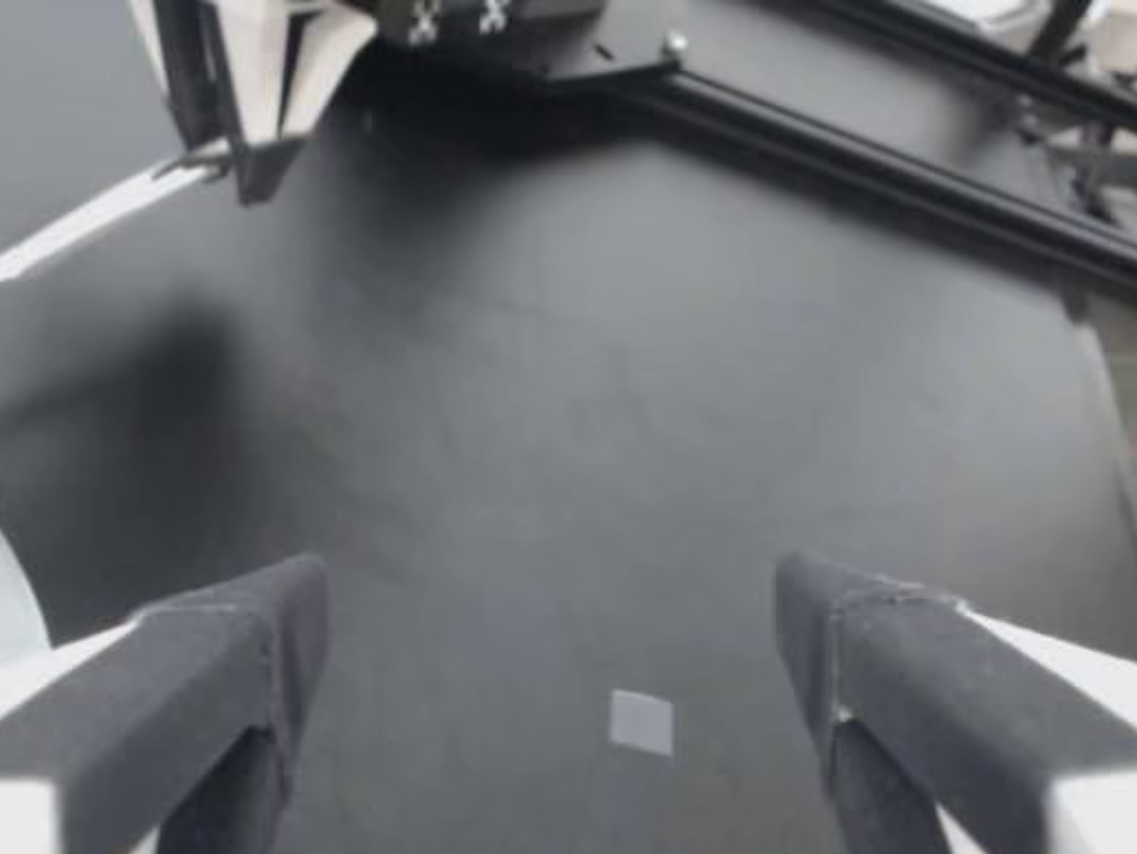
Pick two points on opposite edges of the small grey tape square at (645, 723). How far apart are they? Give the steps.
True size ≈ 1.9 cm
Edge pixels: (610, 720), (671, 726)
Size in the image = √((671 − 610)² + (726 − 720)²) = 61 px
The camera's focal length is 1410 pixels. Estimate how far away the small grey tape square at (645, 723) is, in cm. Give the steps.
Distance = focal length × true size ÷ size in the image = 1410 × 1.9 ÷ 61 = 43.9 cm
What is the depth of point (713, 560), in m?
0.461
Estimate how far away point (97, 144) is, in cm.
48.7
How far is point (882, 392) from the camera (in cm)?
55.6
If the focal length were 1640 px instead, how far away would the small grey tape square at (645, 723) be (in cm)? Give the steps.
Distance = focal length × true size ÷ size in the image = 1640 × 1.9 ÷ 61 = 51.1 cm
